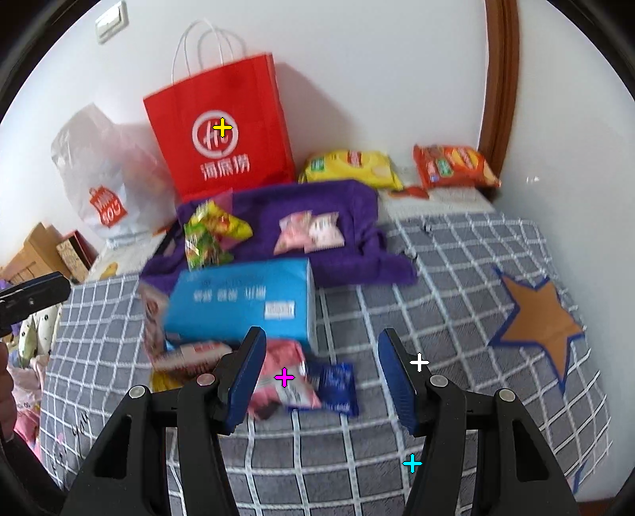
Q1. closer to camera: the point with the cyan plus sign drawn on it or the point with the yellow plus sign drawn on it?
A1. point with the cyan plus sign drawn on it

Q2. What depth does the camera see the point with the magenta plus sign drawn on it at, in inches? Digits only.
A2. 6.7

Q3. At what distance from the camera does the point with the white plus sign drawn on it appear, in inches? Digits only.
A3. 3.2

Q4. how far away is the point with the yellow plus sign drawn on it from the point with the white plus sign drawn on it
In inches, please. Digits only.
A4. 16.1

